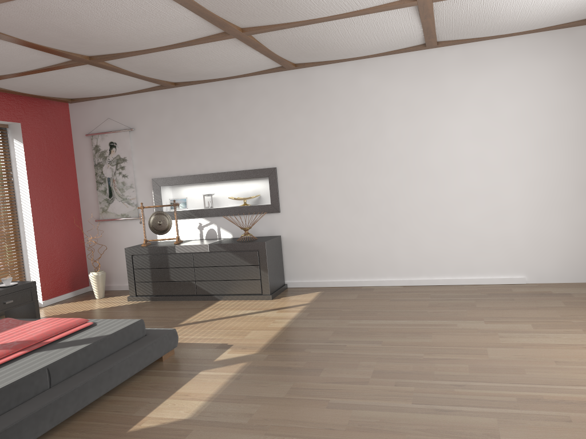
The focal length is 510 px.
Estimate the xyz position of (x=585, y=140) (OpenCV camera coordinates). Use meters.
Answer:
(2.74, -0.74, 4.76)

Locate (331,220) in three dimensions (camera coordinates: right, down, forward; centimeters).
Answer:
(42, 1, 555)

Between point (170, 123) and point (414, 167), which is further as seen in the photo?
point (170, 123)

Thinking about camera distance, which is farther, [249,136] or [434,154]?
[249,136]

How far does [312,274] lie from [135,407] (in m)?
3.05

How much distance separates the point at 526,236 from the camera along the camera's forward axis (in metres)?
4.99

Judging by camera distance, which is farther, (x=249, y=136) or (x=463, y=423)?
(x=249, y=136)

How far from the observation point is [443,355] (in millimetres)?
3290

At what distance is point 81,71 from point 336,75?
2.51 meters

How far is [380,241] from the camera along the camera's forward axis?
5.42 m

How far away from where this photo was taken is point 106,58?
4265 millimetres

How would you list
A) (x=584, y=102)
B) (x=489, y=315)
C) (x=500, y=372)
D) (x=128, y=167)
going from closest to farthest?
(x=500, y=372) < (x=489, y=315) < (x=584, y=102) < (x=128, y=167)

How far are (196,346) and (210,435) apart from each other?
147cm

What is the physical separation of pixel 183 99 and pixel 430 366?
422 cm

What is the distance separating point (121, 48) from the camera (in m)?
3.97

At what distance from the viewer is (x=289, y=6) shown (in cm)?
326

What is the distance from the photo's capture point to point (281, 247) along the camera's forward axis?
5670mm

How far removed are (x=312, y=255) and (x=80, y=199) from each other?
3.13 meters

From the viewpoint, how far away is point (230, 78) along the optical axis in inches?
215

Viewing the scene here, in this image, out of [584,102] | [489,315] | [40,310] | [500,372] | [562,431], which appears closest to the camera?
[562,431]

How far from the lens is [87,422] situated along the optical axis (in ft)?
8.98

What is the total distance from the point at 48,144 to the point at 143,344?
3.68m

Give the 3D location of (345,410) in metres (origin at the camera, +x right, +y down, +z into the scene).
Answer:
(0.27, 0.99, 2.63)
